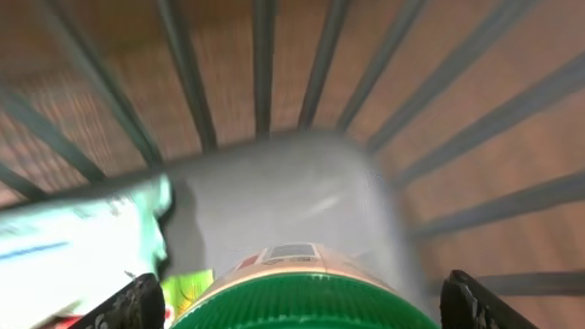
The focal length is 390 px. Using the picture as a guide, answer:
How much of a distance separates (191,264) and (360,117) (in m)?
0.14

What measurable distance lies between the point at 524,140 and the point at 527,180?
1.7cm

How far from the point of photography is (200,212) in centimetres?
25.8

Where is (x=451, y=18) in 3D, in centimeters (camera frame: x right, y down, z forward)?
(6.6, -6.1, 15.8)

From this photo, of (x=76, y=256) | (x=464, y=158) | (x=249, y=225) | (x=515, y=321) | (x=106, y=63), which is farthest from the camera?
(x=249, y=225)

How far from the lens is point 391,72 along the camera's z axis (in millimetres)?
202

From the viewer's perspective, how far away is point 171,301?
23.0cm

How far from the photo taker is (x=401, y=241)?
0.26 m

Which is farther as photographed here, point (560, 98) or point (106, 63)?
point (106, 63)

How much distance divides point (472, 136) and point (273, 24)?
10.3cm

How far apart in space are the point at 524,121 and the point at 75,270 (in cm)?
22.4

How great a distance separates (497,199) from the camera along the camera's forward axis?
6.87 inches

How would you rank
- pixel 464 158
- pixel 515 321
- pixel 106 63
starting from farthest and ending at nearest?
pixel 464 158 → pixel 106 63 → pixel 515 321

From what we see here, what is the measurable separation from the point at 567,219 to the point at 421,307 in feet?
0.42

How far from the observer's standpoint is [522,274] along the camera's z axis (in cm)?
17.2

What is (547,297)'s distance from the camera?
6.37 inches

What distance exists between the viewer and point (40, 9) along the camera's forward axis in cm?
12.3

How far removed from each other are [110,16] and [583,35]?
155 millimetres

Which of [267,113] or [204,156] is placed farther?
[204,156]

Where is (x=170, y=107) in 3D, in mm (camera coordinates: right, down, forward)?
(-61, -29, 199)

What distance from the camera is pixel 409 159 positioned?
231 mm

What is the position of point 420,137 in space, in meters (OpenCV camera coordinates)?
(0.071, -0.015, 0.214)

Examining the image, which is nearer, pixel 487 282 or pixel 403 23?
pixel 403 23
